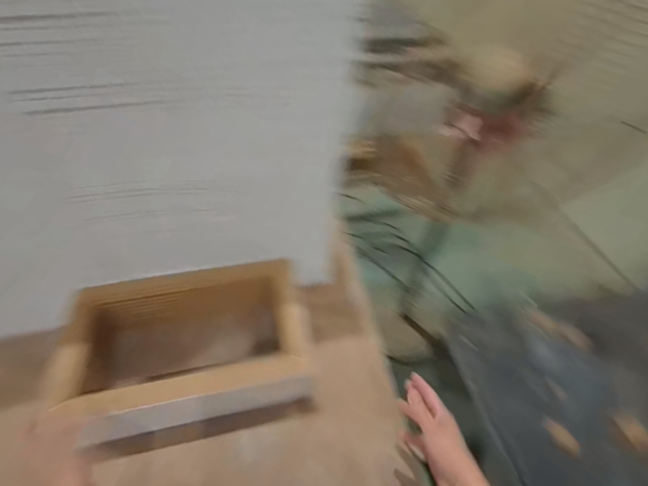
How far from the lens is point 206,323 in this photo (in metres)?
0.735

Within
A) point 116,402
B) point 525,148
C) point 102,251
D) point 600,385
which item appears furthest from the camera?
point 525,148

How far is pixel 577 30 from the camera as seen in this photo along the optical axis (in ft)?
2.102

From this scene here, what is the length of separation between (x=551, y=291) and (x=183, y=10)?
1.168 m

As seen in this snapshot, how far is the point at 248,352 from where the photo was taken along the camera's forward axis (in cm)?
73.3

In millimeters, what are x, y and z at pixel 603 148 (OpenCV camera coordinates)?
(806, -273, 1005)

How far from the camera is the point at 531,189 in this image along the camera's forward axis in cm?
116.7

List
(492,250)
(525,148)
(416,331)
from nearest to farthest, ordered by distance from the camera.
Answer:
(525,148) → (492,250) → (416,331)

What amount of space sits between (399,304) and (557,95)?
0.944 metres

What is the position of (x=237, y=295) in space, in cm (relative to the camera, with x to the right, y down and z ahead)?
(-18.5, 11.2, 74.4)

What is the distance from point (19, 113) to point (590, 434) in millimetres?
1209

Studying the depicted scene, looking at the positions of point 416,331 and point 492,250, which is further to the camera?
point 416,331

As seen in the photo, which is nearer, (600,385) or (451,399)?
(600,385)

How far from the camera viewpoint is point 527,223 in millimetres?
1179

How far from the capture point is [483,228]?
1.315 m

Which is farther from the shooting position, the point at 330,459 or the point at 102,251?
the point at 102,251

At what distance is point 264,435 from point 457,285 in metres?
1.021

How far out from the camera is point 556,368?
93.0cm

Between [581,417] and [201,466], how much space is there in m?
0.886

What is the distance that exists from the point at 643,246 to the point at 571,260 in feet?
0.555

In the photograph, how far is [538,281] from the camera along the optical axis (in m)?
1.128

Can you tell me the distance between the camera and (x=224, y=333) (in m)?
0.738

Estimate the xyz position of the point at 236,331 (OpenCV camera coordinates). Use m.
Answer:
(-0.185, 0.189, 0.740)
